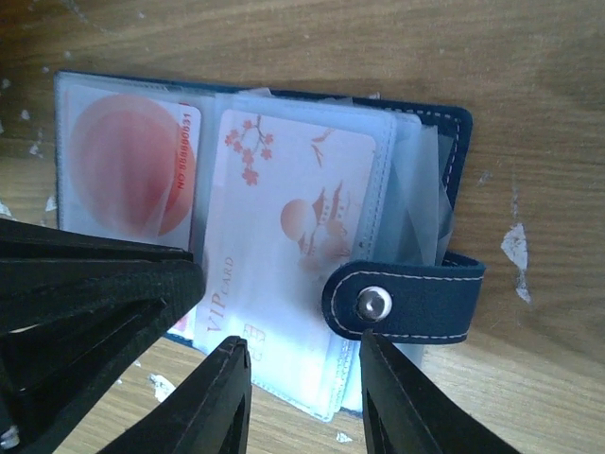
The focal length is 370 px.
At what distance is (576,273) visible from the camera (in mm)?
100

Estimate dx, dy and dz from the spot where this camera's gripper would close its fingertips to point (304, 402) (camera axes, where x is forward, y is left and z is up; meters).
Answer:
(0.024, 0.000, -0.024)

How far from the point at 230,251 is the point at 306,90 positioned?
58 mm

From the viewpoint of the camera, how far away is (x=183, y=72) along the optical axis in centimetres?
13.5

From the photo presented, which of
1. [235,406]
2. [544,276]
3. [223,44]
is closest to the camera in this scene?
[235,406]

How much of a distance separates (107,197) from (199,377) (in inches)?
3.77

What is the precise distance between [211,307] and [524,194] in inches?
4.14

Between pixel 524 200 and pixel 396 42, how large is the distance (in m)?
0.06

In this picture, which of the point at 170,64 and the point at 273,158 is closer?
the point at 273,158

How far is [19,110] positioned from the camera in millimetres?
170

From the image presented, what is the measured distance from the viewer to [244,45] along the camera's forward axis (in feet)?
0.41

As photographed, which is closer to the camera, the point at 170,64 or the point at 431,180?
the point at 431,180

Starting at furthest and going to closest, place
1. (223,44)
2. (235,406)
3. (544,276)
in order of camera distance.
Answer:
(223,44) → (544,276) → (235,406)

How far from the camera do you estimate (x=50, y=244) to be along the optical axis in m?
0.10

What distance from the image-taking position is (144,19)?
0.14m

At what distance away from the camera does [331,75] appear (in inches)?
4.56

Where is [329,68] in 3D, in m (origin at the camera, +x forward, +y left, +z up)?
(0.116, -0.008, 0.050)

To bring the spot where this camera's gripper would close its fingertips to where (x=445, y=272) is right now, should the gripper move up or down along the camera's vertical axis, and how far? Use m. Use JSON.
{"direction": "up", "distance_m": 0.021}

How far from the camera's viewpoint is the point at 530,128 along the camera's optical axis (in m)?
0.10

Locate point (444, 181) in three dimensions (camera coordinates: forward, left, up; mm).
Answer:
(104, -40, 13)

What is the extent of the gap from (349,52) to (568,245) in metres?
0.08

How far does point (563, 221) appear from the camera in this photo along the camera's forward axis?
0.10 meters

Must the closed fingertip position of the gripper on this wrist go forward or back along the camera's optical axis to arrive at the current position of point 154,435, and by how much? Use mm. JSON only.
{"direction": "back", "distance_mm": 43}

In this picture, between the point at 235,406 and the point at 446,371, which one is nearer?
the point at 235,406

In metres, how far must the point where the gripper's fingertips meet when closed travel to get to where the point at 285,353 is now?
0.03

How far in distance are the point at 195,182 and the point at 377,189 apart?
0.07m

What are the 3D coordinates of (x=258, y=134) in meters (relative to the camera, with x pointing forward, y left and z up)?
(0.113, 0.014, 0.029)
